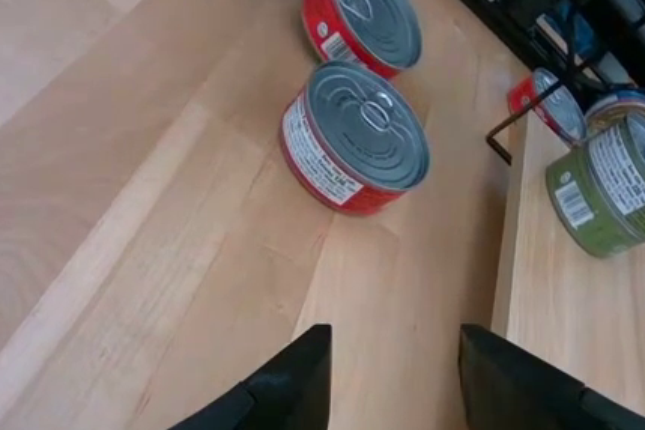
camera image wise should i go up or down to be aiming at the red-labelled tin at pixel x=360, y=20 Answer: Up
What's the lateral misalignment of the lid at pixel x=367, y=125 relative to the jaws? Answer: 0.4 centimeters to the left
What is the fingertip distance to the green-labelled tin at pixel x=624, y=197? Answer: About 27.3 centimeters
